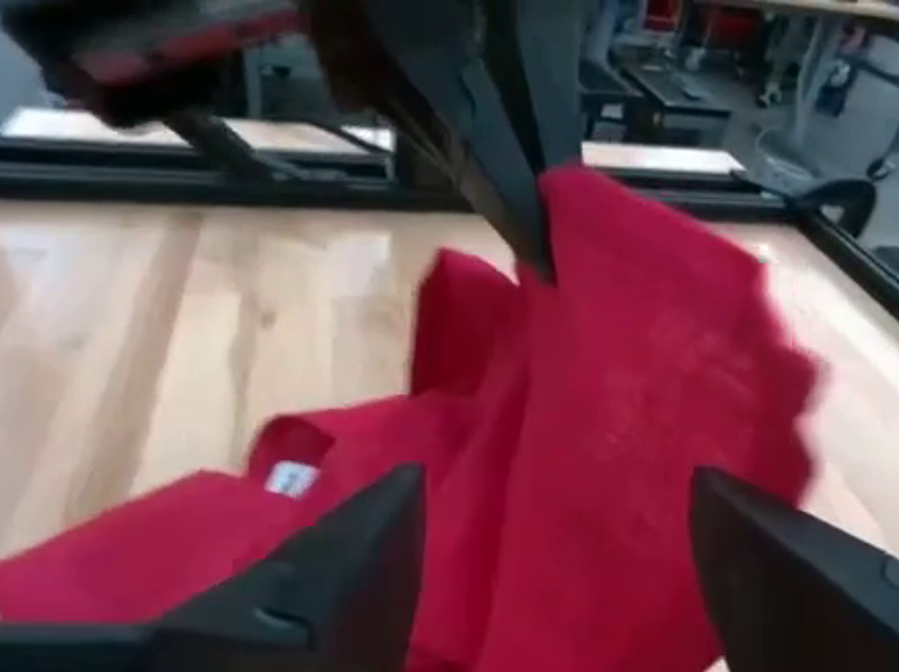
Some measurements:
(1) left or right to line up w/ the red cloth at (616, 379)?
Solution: In the photo, the red cloth is found to the right of the gripper.
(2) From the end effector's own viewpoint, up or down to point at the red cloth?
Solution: To be aimed dead at the red cloth, I should move in my camera view up.
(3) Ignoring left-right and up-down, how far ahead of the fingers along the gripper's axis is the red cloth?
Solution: The remaining forward travel before the fingers are even with the red cloth is 2.2 centimeters.
